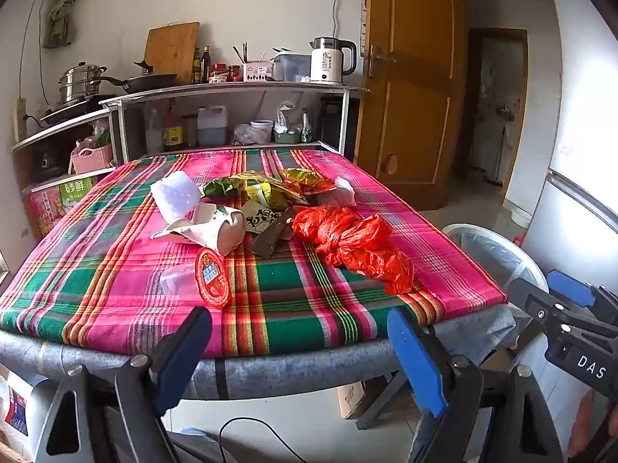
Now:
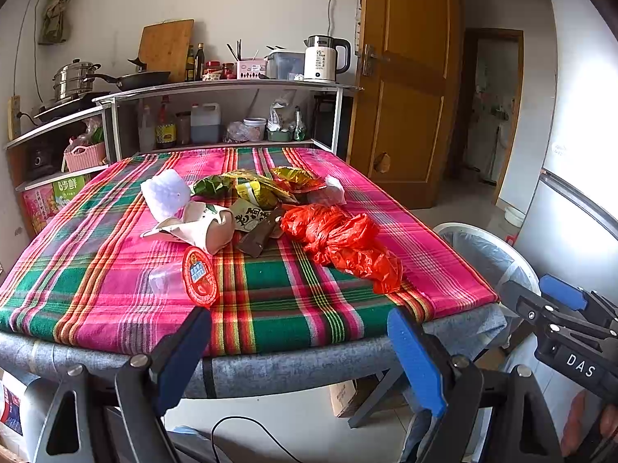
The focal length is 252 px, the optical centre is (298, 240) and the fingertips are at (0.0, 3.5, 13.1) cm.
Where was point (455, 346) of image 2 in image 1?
[464, 347]
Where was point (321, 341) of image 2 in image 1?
[334, 342]
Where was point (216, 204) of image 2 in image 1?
[226, 205]
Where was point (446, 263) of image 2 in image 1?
[456, 263]
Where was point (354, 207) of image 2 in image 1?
[364, 208]
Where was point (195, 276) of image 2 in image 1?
[207, 277]
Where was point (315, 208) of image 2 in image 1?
[327, 209]
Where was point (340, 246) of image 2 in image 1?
[352, 247]
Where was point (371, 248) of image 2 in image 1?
[383, 249]
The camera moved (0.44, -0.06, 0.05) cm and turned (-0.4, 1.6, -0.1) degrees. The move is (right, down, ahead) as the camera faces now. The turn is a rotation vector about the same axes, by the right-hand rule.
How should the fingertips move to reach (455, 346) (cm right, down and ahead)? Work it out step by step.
Match in image 1: (464, 347)
Lens distortion: too large to triangulate
Estimated depth ≈ 19.1 cm
Right of the camera ≈ 15.0 cm
Down from the camera ≈ 10.2 cm
From the fingertips = (right, down, depth) - fingertips = (15.0, 10.2, 19.1) - (0.0, 3.5, 13.1) = (15.0, 6.7, 6.0) cm
Between the fingers? no
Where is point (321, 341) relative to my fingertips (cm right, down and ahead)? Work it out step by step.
Match in image 1: (334, 342)
Lens distortion: small
Without the rotation = (334, 342) rotated by (0.4, -1.6, 0.1) degrees = (327, 340)
Shift in x = 327 - 321 = 6 px, too small to triangulate
Estimated depth ≈ 16.0 cm
Right of the camera ≈ 1.5 cm
Down from the camera ≈ 6.9 cm
From the fingertips = (right, down, depth) - fingertips = (1.5, 6.9, 16.0) - (0.0, 3.5, 13.1) = (1.5, 3.4, 2.9) cm
Between the fingers? no
